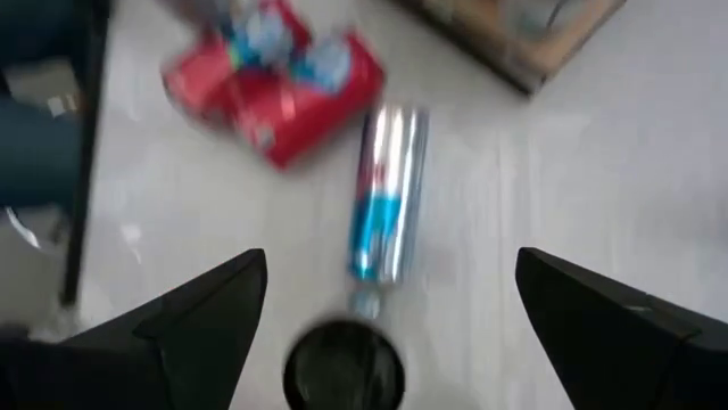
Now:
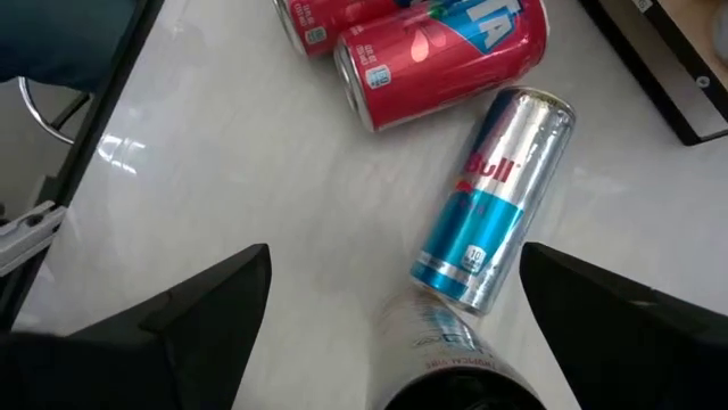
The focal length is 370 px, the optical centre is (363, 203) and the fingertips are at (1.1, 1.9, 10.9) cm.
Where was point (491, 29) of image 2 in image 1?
[335, 77]
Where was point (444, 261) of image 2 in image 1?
[361, 253]
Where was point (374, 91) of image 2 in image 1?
[267, 148]
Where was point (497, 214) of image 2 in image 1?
[389, 207]
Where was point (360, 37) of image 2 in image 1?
[244, 112]
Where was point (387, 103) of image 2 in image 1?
[281, 151]
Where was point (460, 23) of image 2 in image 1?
[311, 81]
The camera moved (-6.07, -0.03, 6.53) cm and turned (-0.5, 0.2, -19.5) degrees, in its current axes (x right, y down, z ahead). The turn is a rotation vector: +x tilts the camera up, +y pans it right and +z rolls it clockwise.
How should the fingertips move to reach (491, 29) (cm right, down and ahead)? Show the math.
Same point in image 1: (335, 77)
Lens distortion: small
Without the rotation = (335, 77) rotated by (0.5, -0.2, 19.5) degrees = (378, 71)
Parallax in x = 378 - 491 = -113 px
Pixels from centre = 378 - 363 = 15 px
Depth = (focal length * move right - pixels from centre * move ahead) / parallax = (370 * (-6.07) - 15 * 6.53) / (-113) = (-2245.9 - 97.95) / (-113) = -2343.85 / (-113) = 20.7 cm
Right of the camera ≈ 7.3 cm
Down from the camera ≈ -9.9 cm
Offset = (right, down, depth) - fingertips = (7.3, -9.9, 20.7) - (1.1, 1.9, 10.9) = (6.2, -11.8, 9.8) cm
Is that point where the fingertips would close? no
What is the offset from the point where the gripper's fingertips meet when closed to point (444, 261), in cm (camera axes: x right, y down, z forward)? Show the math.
Same point in image 1: (361, 253)
Lens distortion: small
Without the rotation = (361, 253) rotated by (0.5, -0.2, 19.5) degrees = (344, 246)
Parallax in x = 344 - 444 = -100 px
Pixels from centre = 344 - 363 = -19 px
Depth = (focal length * move right - pixels from centre * move ahead) / parallax = (370 * (-6.07) - (-19) * 6.53) / (-100) = (-2245.9 - (-124.07)) / (-100) = -2121.83 / (-100) = 21.2 cm
Right of the camera = (x - centre x) * depth / focal length = (444 - 363) * 21.2 / 370 = 4.6 cm
Down from the camera = (y - centre y) * depth / focal length = (261 - 203) * 21.2 / 370 = 3.3 cm
Offset = (right, down, depth) - fingertips = (4.6, 3.3, 21.2) - (1.1, 1.9, 10.9) = (3.5, 1.4, 10.3) cm
Is that point where the fingertips would close? no
